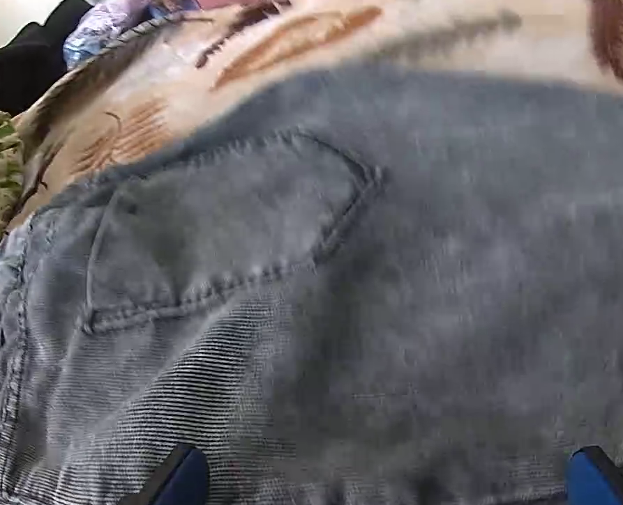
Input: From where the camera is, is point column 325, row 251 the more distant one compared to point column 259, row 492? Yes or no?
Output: yes
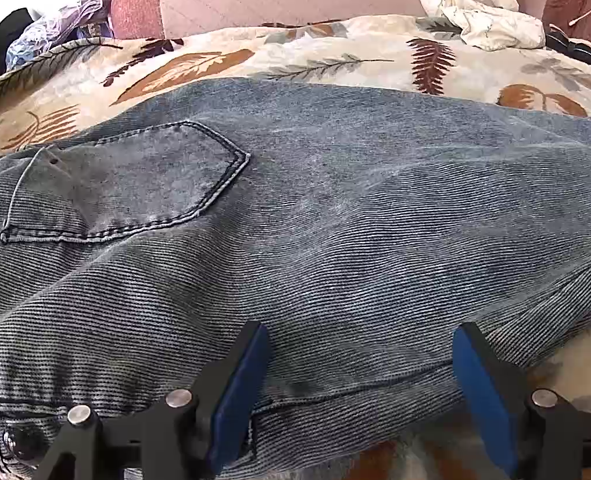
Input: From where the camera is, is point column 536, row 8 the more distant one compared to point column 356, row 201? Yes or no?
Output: yes
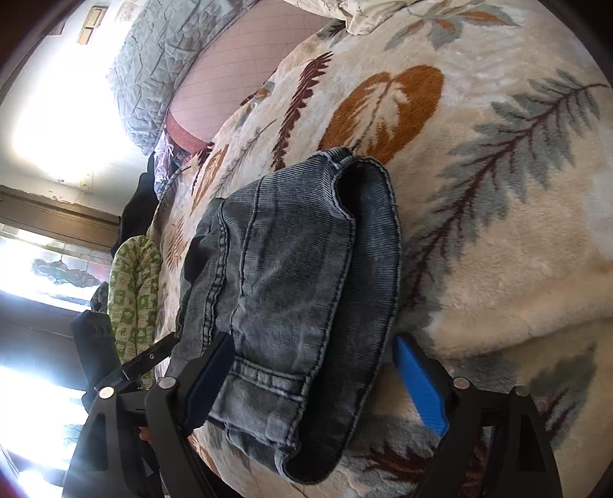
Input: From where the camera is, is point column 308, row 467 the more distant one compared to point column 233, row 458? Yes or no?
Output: no
